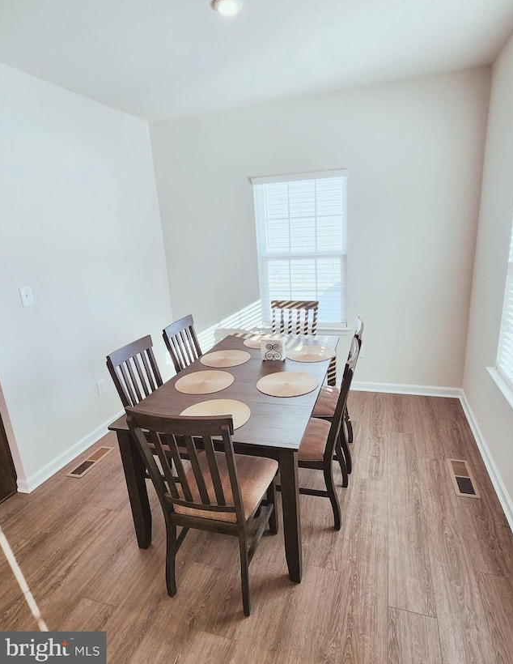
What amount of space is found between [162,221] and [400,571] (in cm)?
355

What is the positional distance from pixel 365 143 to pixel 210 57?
1453 mm

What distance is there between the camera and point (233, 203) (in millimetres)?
3612

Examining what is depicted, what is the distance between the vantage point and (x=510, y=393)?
2.12 metres

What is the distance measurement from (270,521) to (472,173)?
2956 millimetres

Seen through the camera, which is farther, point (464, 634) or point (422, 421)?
point (422, 421)

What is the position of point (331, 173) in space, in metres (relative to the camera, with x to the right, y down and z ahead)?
(0.66, -1.39, 3.26)

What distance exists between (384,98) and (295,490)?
305 centimetres

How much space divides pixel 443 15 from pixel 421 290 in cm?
190

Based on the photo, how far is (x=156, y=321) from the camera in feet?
12.8

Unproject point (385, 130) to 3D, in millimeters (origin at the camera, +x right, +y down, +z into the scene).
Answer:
(1063, -1656, 3063)

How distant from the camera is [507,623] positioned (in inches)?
58.4

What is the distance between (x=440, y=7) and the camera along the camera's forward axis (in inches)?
76.5

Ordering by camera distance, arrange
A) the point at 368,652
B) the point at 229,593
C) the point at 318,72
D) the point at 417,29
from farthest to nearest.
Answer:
the point at 318,72 > the point at 417,29 > the point at 229,593 > the point at 368,652

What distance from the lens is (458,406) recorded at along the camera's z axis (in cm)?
324

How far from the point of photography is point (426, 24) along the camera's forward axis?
211 centimetres

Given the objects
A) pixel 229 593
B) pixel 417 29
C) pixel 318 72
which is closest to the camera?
pixel 229 593

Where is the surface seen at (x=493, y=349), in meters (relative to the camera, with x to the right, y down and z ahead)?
(1.57, 0.12, 2.46)

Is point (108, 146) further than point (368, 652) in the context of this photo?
Yes

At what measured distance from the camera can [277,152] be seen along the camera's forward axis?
3.36 m

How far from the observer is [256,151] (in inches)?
134

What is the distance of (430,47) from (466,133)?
0.77m

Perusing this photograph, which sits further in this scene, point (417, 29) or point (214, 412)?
point (417, 29)
